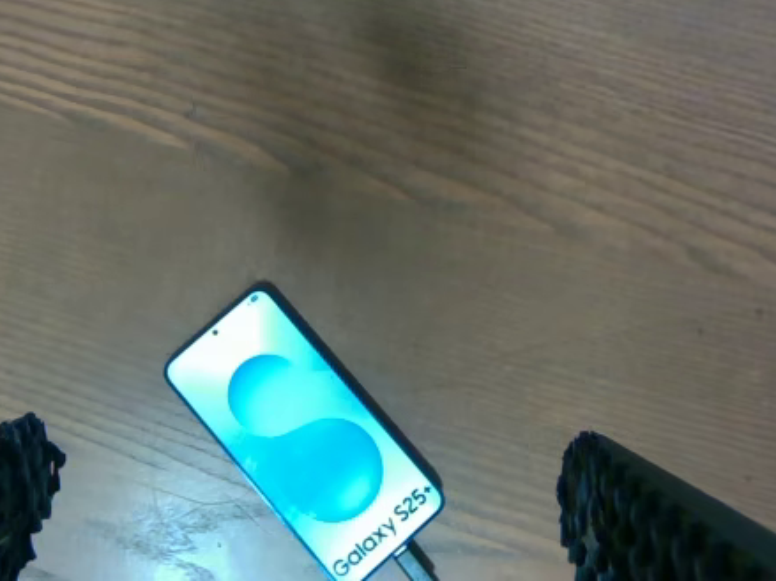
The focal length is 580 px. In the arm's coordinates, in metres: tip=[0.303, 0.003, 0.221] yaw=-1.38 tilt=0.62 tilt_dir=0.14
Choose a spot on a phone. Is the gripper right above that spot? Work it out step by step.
Phone: at (331, 465)
Going straight down, the gripper lands at: (289, 392)
Gap right in the picture ≈ 0.023 m
Gap up in the picture ≈ -0.038 m
Picture right, in the arm's axes = (cos(yaw), sin(yaw)) = (cos(-1.38), sin(-1.38)) = (0.190, -0.982)
Picture up, in the arm's axes = (-sin(yaw), cos(yaw)) = (0.982, 0.190)
Move = gap right · picture right + gap up · picture up = 0.023 · (0.190, -0.982) + (-0.038) · (0.982, 0.190) = (-0.033, -0.030) m
Target = tip + move = (0.303, 0.003) + (-0.033, -0.030) = (0.270, -0.027) m
Distance to move = √((-0.033)² + (-0.030)²) = 0.045 m
Lined up (within 0.02 m)? 0.045 ≥ 0.02, so no
